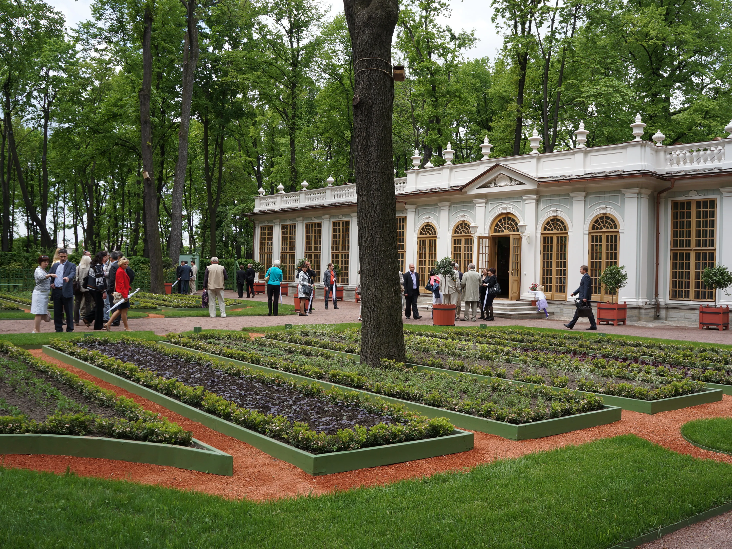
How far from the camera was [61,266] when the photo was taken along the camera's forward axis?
13237mm

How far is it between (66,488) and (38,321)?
10.2 metres

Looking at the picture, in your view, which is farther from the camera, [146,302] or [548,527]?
[146,302]

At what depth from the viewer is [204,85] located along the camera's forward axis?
33.8 metres

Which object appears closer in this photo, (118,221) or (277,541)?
(277,541)

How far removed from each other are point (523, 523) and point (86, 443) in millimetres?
3659

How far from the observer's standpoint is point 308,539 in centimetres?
353

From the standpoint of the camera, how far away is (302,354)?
10.8 meters

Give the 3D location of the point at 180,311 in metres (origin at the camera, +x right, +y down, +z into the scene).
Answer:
(-6.01, 1.18, 19.51)

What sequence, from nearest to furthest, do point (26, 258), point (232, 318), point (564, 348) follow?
1. point (564, 348)
2. point (232, 318)
3. point (26, 258)

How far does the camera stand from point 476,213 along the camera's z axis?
2497 cm

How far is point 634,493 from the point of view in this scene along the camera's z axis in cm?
434

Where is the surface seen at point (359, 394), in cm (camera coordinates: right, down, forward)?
(-8, 141, 702)

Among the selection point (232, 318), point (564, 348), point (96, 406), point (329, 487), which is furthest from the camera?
point (232, 318)

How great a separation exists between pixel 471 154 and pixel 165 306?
26660 mm

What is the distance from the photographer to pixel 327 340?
12.4 metres

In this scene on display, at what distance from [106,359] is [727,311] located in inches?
690

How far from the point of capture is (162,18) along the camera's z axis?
29.3m

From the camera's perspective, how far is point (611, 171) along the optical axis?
67.6 ft

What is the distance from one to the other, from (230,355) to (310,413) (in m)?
4.27

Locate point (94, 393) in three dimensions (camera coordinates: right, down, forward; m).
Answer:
(-3.04, 1.33, 6.79)

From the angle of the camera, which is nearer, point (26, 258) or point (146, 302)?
point (146, 302)

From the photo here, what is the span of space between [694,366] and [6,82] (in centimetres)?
3722
